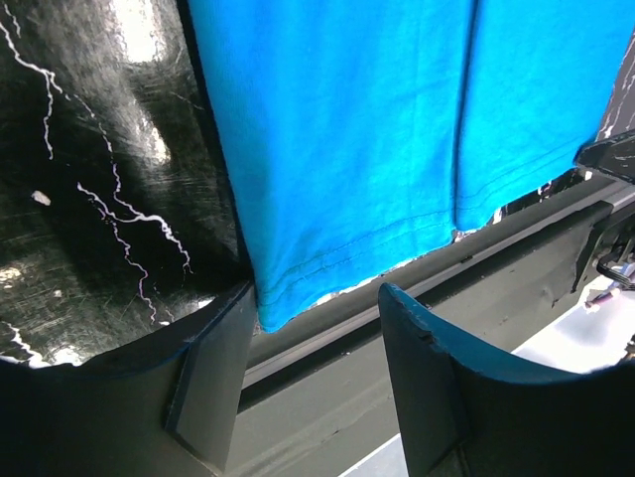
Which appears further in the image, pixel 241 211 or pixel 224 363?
pixel 241 211

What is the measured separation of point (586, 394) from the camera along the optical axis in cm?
4.1

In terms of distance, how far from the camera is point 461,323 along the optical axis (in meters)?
0.270

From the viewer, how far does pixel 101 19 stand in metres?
0.089

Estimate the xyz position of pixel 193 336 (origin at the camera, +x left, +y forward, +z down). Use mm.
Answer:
(29, 89, 22)

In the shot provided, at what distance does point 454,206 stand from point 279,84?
4.50 inches

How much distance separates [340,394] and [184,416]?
0.162 metres

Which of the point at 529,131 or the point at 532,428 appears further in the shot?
the point at 529,131

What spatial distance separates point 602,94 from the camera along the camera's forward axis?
0.221 metres

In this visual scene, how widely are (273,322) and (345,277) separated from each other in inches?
1.42

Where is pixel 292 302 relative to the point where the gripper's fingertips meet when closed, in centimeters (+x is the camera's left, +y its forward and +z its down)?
(0.9, 0.6, 0.5)

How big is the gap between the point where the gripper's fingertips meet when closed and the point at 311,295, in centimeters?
1.1

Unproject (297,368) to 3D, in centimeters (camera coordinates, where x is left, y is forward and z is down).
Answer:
(1.1, 19.6, 6.4)

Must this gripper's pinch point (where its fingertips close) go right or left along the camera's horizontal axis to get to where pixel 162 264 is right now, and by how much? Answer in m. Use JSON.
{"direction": "left", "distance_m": 0.049}

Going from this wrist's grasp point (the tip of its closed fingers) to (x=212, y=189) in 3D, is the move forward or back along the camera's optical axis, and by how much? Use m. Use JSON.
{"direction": "back", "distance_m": 0.025}

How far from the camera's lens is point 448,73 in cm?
14.9

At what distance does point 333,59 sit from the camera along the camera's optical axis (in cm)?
11.9

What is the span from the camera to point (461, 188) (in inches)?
7.26

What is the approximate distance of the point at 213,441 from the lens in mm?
99

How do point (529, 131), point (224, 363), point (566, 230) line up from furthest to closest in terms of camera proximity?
point (566, 230) > point (529, 131) > point (224, 363)

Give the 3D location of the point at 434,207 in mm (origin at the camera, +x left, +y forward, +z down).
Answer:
(-54, 181, -16)

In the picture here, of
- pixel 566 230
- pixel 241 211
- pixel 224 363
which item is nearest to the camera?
pixel 224 363

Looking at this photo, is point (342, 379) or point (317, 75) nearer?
point (317, 75)

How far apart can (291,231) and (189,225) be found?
1.41 inches

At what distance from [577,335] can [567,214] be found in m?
0.249

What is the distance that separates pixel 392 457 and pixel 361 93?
293 mm

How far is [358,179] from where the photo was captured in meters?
0.150
